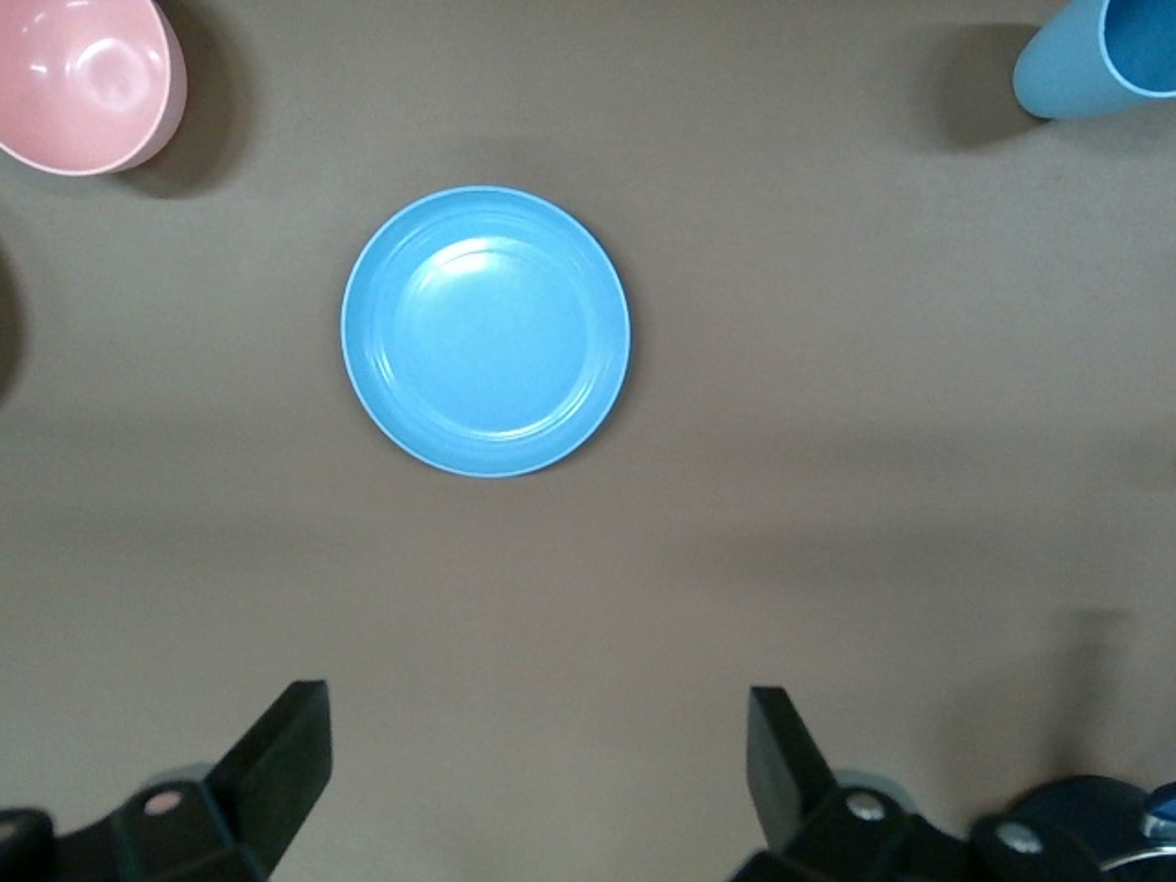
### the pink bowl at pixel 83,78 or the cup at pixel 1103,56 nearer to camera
cup

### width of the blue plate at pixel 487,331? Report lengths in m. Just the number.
0.202

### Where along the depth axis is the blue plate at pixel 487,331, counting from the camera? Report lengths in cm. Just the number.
50.6

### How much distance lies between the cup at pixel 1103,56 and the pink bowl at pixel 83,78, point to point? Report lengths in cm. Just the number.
62.3

